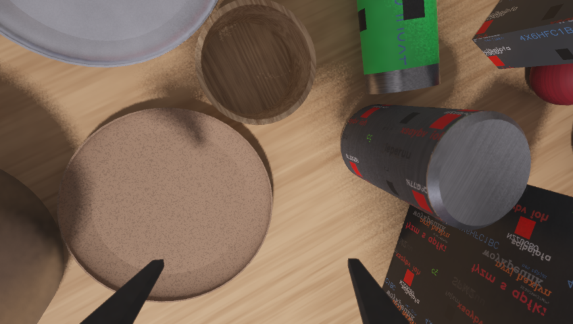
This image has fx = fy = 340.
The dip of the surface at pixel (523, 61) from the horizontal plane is 90 degrees.
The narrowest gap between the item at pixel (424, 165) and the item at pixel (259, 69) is 5.5 cm.
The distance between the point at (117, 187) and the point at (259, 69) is 13.8 cm.
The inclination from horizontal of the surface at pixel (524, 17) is 90 degrees.
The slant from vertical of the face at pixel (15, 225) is 1 degree.
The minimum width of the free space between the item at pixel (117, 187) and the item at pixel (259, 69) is 0.7 cm.
